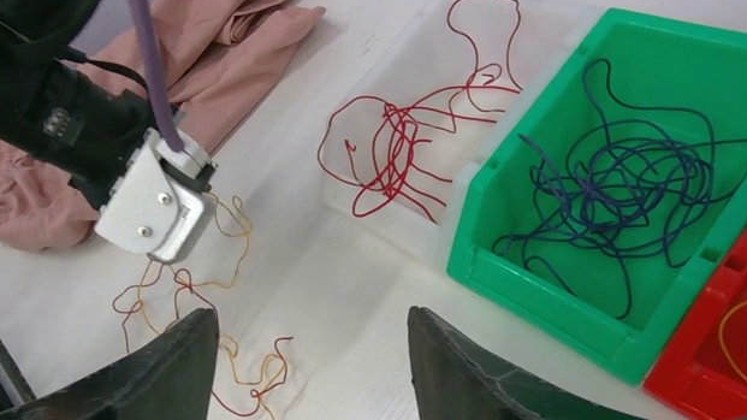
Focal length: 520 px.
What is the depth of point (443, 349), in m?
0.111
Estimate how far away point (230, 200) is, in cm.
48.4
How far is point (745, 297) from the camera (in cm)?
27.7
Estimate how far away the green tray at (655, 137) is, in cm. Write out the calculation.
True span ≈ 18.2 cm
Edge pixels: (530, 320), (728, 32)
Span in pixels = √((728 - 530)² + (320 - 32)²) = 349 px
Distance from the camera = focal length · true span / span in pixels = 520 · 18.2 / 349 = 27.1 cm
